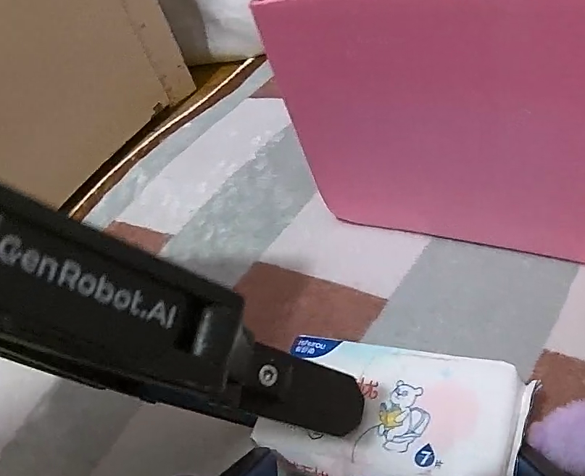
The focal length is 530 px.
camera-nearest of point (533, 416) and point (402, 215) = Point (533, 416)
foreground pick, point (354, 416) vs point (30, 404) = Point (354, 416)
distance point (449, 229) to point (533, 416) = 0.087 m
